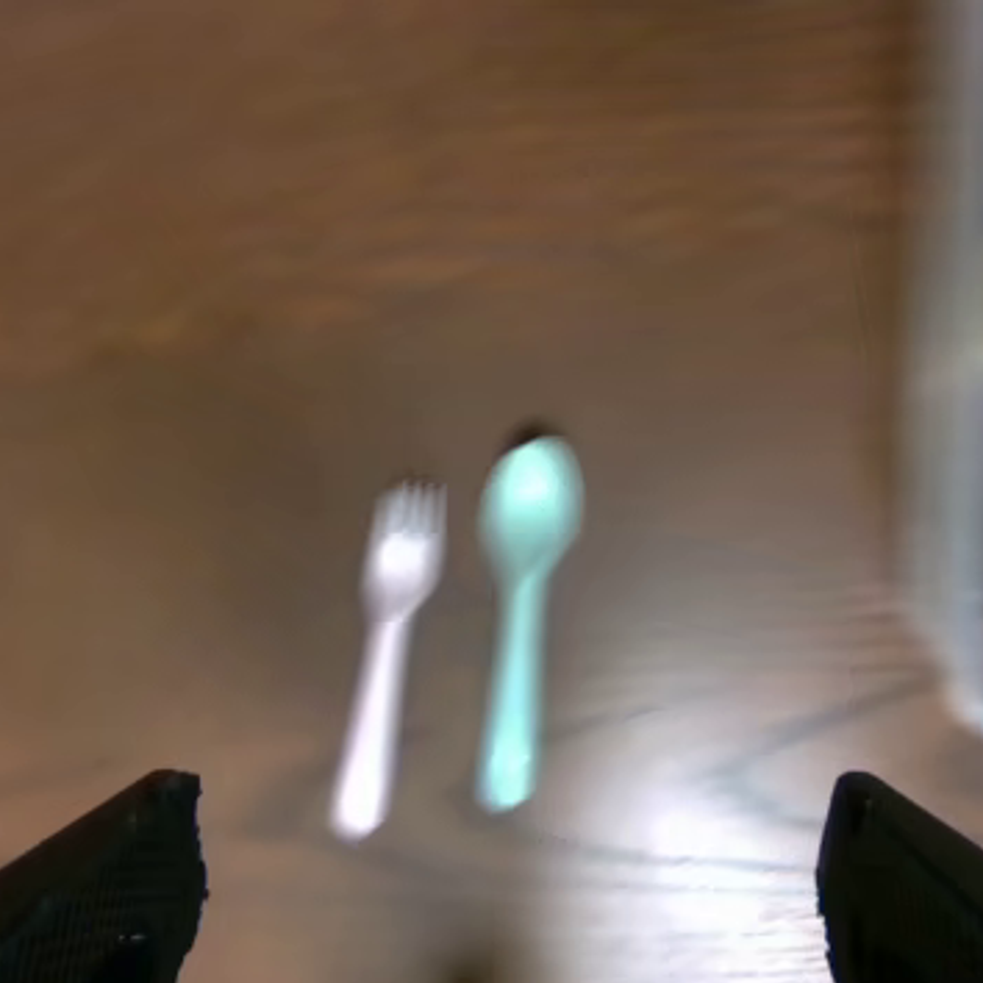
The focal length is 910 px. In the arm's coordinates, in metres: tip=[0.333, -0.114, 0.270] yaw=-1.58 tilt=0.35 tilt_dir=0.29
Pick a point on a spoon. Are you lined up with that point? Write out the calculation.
Spoon: pixel (531, 503)
Where the gripper would land: (565, 502)
Offset right in the image ≈ -0.014 m
Offset up in the image ≈ 0.000 m
Image right, in the arm's axes = (cos(yaw), sin(yaw)) = (cos(-1.58), sin(-1.58)) = (-0.009, -1.000)
Image up, in the arm's axes = (-sin(yaw), cos(yaw)) = (1.000, -0.009)
Move = offset right × image right + offset up × image up = -0.014 × (-0.009, -1.000) + 0.000 × (1.000, -0.009) = (0.000, 0.014) m
Target = tip + move = (0.333, -0.114) + (0.000, 0.014) = (0.333, -0.100) m
Distance to move = √(0.000² + 0.014²) = 0.014 m
Lined up (within 0.02 m)? 0.014 < 0.02, so yes
